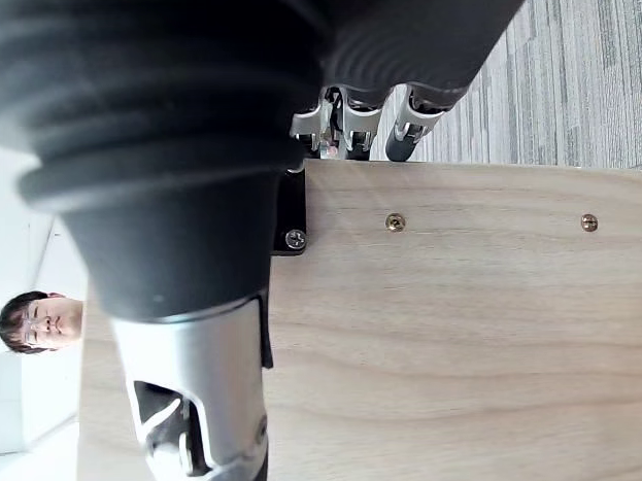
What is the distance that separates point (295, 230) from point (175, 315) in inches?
4.25

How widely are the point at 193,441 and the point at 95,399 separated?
0.369 feet

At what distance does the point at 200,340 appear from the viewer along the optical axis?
0.06 metres

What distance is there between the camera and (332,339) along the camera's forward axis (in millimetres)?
153

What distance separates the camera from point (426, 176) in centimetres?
17.1

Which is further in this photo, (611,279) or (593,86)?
(593,86)

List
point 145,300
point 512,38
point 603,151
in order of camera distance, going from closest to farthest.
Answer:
point 145,300
point 603,151
point 512,38

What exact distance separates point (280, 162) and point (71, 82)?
0.117 feet

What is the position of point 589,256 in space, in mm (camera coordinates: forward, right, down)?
(173, 146, 9)

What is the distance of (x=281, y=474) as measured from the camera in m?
0.14

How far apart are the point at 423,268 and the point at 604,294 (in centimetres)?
10.0

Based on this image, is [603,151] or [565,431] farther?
[603,151]

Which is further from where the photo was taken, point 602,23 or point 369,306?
point 602,23

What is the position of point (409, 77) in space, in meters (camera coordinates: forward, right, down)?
(0.089, 0.024, -0.045)

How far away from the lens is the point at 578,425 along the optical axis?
0.15 metres

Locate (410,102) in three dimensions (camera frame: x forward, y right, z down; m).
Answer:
(0.137, 0.038, -0.059)

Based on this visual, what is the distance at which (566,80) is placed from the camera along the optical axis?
0.95 m

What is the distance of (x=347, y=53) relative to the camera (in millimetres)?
72

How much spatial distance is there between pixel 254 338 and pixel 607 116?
112.8cm

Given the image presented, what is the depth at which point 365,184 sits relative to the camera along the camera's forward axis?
0.17 m

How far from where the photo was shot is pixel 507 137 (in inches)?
45.66

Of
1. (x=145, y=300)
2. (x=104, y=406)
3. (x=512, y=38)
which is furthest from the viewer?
(x=512, y=38)

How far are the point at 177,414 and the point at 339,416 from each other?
0.332 feet
